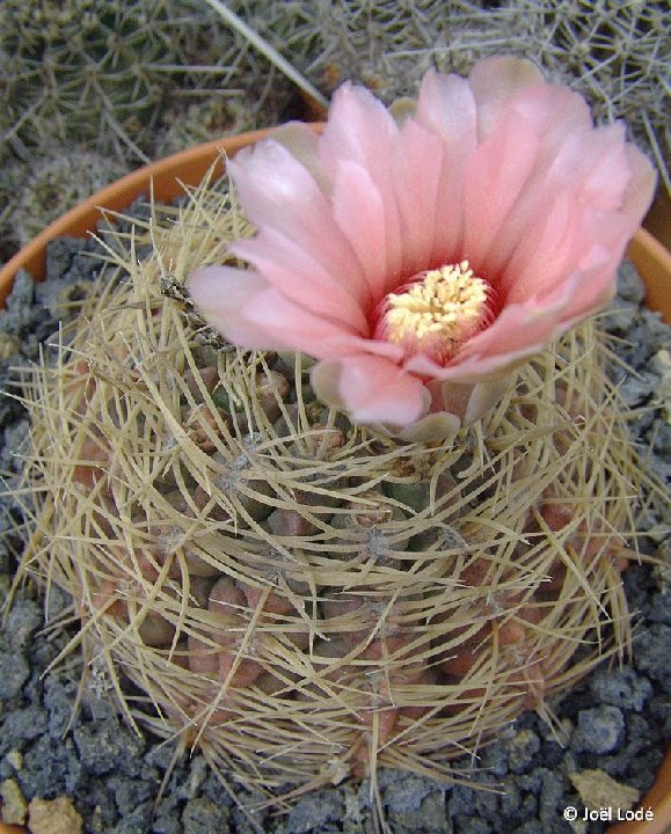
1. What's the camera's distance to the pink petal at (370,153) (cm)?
Around 13.8cm.
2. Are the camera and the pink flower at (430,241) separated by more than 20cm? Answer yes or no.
No.
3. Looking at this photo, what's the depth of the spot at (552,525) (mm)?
Around 175mm.
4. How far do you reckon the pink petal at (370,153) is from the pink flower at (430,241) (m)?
Around 0.013m.
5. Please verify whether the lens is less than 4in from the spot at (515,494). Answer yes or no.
No.
